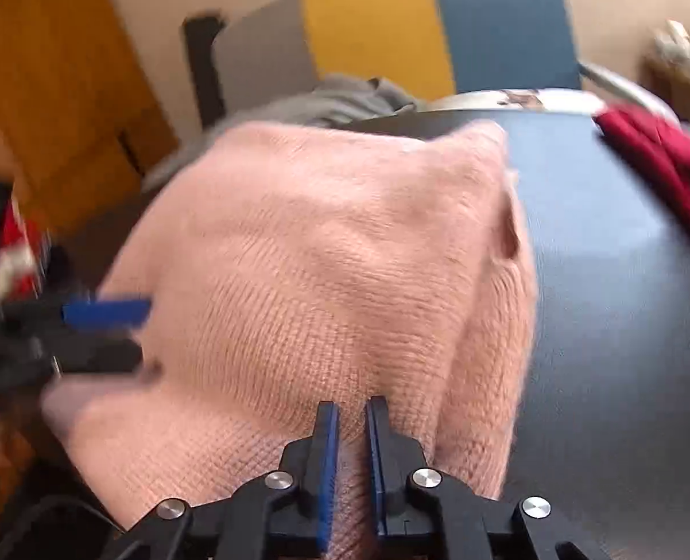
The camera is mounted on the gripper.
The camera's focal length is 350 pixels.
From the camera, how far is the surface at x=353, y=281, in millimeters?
131

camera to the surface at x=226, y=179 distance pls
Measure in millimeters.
194

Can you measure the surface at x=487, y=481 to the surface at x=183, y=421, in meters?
0.113

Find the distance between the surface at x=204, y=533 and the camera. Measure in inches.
2.2

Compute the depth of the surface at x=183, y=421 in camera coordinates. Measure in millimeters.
123

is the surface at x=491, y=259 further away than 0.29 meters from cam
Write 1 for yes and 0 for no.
0

